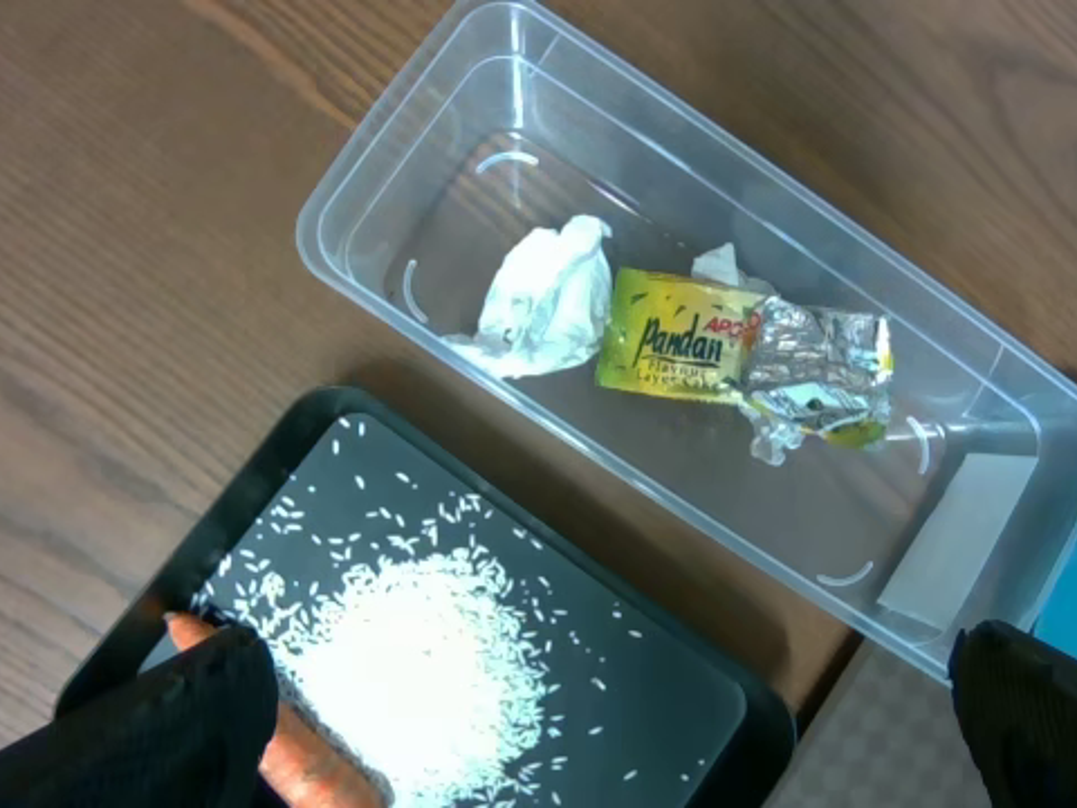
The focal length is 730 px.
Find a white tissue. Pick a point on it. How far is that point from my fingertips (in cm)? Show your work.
Where the fingertips would meet: pixel (601, 663), depth ≈ 9.5 cm
White tissue: pixel (546, 301), depth ≈ 32.6 cm
Forward = object depth − fingertip depth = 32.6 − 9.5 = 23.1 cm
Right of the fingertips ≈ -2.7 cm
Down from the fingertips ≈ -8.0 cm
Total distance = √(forward² + right² + down²) = √(23.1² + (-2.7)² + (-8.0)²) = 24.6 cm
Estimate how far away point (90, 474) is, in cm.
33.0
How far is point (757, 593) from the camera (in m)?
0.371
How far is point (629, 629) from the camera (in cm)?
35.7
